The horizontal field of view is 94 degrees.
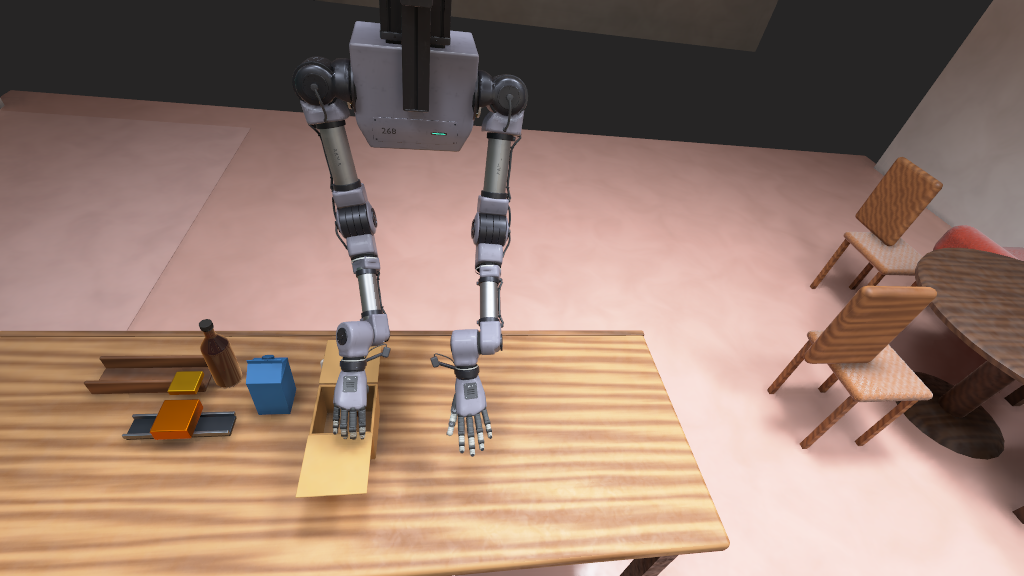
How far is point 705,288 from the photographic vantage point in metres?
3.39

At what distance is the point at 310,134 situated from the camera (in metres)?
4.24

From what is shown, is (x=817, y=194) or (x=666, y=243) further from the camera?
(x=817, y=194)

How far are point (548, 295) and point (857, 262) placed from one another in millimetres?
2715

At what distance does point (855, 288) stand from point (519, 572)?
3.28 meters

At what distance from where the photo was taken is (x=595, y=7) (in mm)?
7803

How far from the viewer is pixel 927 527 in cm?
227.4

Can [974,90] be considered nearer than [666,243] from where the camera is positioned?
No

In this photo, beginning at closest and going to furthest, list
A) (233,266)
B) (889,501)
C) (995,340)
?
(995,340) < (889,501) < (233,266)

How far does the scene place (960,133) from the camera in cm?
453.5

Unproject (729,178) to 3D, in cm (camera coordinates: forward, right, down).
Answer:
(472.0, 214.5, -108.0)

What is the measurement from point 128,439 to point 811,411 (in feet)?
10.10

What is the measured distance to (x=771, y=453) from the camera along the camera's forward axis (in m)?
2.46

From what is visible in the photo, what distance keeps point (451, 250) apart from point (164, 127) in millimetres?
2774

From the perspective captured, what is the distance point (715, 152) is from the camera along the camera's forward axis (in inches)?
202.15

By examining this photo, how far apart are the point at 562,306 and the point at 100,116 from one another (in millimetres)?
4156

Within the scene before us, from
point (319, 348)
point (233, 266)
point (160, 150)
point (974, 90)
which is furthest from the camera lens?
point (974, 90)

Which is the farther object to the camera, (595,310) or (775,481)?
(595,310)

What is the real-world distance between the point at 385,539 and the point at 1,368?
4.113 ft

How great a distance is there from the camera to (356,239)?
1267 mm

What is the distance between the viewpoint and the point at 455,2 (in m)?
7.51

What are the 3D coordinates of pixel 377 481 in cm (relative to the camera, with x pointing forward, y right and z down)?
(130.5, -36.7, 52.7)

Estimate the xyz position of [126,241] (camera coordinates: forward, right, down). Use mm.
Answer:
(2943, -2370, -286)
